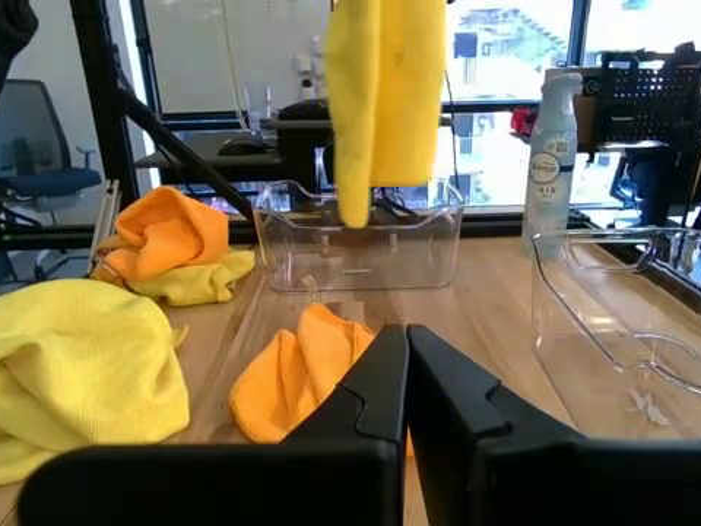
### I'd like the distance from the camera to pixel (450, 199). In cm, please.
60.0 cm.

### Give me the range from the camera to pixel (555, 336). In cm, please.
46.8 cm.

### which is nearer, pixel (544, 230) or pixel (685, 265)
Pixel (685, 265).

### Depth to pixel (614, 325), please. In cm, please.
48.5 cm.

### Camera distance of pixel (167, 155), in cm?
73.7 cm.

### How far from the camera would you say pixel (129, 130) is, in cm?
76.2 cm.

